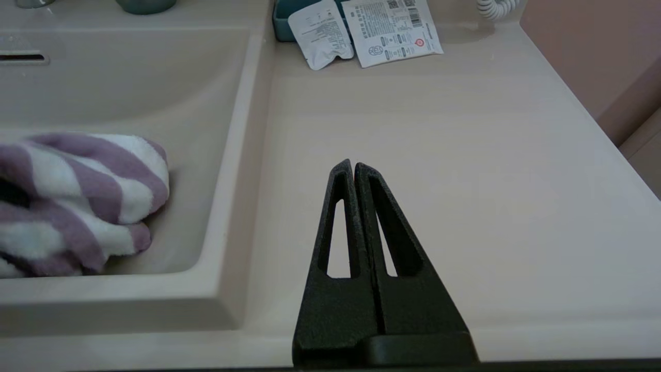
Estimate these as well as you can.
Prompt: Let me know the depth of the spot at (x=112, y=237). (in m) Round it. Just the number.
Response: 0.26

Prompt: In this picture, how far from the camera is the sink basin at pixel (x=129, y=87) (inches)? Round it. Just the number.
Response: 16

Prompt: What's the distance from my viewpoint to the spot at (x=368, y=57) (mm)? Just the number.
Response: 422

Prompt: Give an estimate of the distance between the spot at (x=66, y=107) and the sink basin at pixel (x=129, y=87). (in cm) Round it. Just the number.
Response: 9

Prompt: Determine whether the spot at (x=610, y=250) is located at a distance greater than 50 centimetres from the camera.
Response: No

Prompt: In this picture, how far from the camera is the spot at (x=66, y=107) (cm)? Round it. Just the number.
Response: 43

